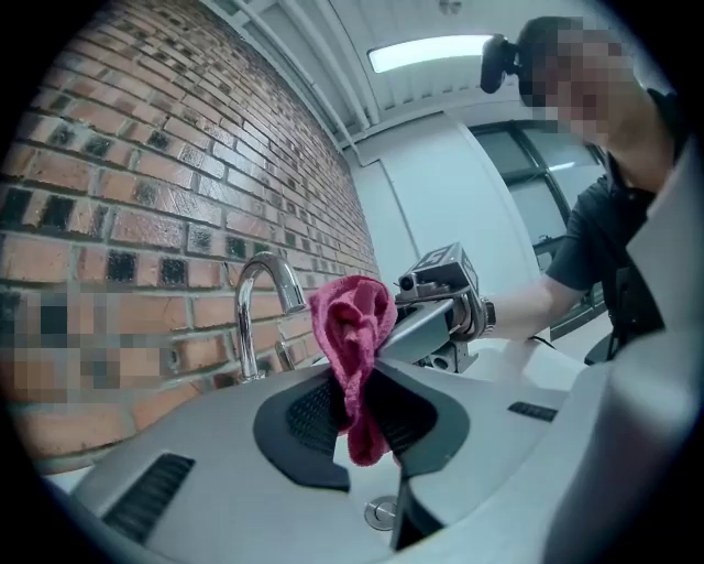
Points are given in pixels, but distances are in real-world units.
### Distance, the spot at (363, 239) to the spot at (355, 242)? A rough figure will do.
About 24cm

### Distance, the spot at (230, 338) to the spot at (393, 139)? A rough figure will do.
About 218cm

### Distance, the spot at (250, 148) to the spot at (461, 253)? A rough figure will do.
About 58cm

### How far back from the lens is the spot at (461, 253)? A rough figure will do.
About 17cm

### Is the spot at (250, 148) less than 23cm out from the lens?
No

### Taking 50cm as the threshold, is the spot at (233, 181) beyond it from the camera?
No

